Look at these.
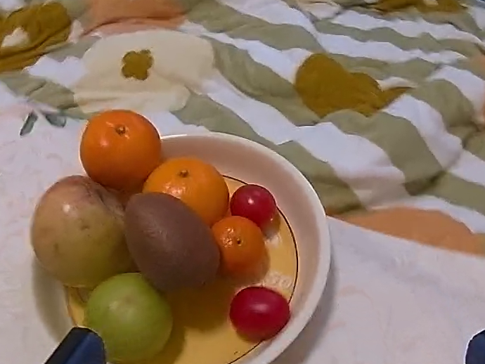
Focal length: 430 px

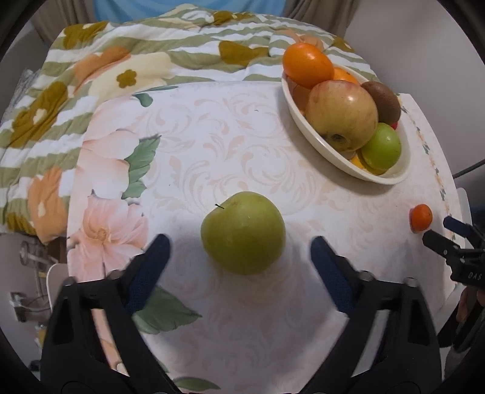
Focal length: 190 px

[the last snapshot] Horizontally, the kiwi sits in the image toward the right.
